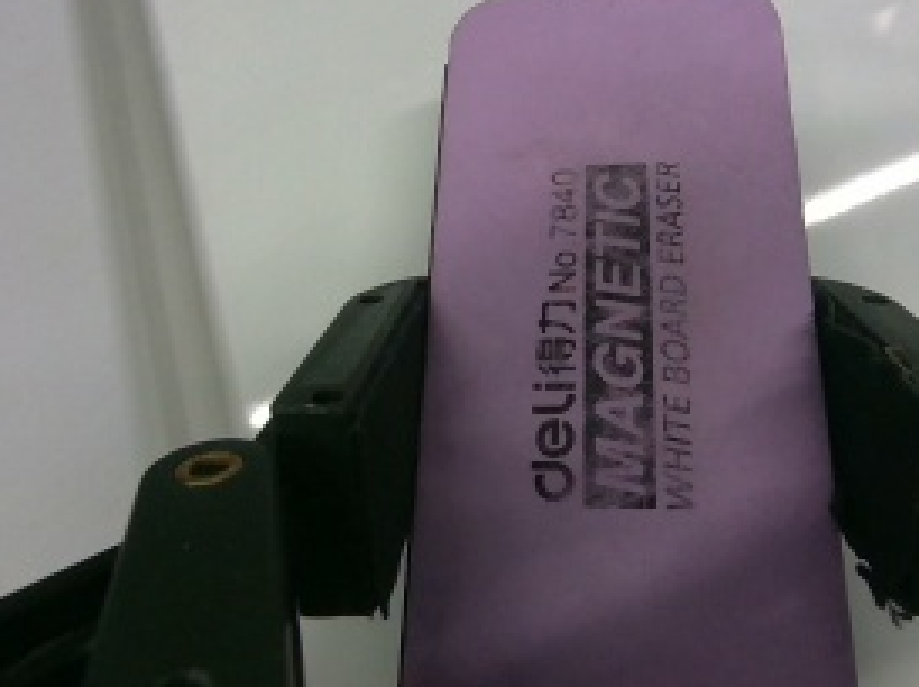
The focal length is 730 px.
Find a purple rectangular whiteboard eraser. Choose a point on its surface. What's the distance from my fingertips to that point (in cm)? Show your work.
Where the fingertips would meet: pixel (607, 358), depth ~ 11.4 cm
Purple rectangular whiteboard eraser: pixel (627, 570), depth ~ 7.7 cm
Ahead = object depth - fingertip depth = 7.7 - 11.4 = -3.7 cm
Right of the fingertips ~ -0.1 cm
Down from the fingertips ~ 2.0 cm
Total distance = sqrt(ahead**2 + right**2 + down**2) = sqrt((-3.7)**2 + (-0.1)**2 + 2.0**2) = 4.2 cm
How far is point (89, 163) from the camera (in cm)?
16.7
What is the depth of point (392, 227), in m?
0.141
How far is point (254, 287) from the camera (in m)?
0.141
